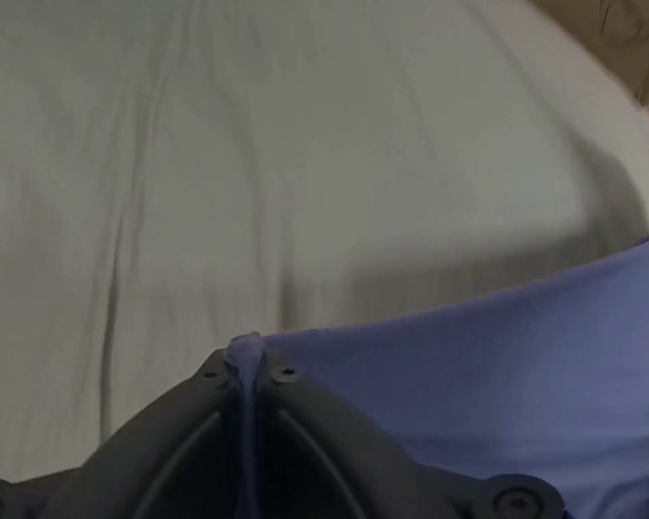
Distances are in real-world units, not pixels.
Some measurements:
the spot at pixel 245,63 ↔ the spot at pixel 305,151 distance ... 14.4 cm
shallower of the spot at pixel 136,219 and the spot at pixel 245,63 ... the spot at pixel 136,219
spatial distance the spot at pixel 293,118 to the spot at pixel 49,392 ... 31.3 cm
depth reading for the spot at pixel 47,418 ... 19.5 cm
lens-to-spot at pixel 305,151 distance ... 33.6 cm
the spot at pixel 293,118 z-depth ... 35.2 cm
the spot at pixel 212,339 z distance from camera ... 24.7 cm
